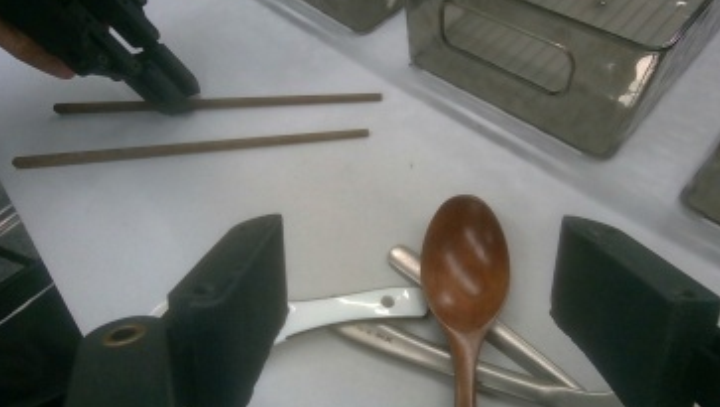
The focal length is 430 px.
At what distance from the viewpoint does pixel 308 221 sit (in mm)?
249

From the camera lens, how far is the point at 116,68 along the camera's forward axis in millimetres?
267

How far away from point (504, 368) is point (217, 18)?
35.4cm

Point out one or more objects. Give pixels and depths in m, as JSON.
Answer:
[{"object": "wooden spoon", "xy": [465, 259], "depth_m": 0.194}, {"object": "white spoon", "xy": [348, 306], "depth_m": 0.201}]

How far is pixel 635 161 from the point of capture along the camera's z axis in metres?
0.233

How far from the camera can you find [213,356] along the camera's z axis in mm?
68

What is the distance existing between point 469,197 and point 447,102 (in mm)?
97

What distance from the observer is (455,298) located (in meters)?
0.188

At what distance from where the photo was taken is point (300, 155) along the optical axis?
0.278m

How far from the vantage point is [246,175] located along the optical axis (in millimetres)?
276

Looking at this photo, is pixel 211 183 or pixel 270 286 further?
pixel 211 183

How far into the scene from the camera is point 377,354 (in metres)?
0.201

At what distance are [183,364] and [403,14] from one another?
32.9 cm

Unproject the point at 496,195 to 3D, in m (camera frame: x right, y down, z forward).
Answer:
(0.076, -0.004, 0.237)

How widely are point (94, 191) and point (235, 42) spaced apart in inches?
6.18

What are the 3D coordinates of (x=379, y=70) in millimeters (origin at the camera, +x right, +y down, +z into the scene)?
(15, -95, 310)

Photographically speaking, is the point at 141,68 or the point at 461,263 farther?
the point at 141,68

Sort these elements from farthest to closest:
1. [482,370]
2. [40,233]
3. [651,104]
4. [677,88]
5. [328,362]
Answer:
1. [40,233]
2. [677,88]
3. [651,104]
4. [328,362]
5. [482,370]
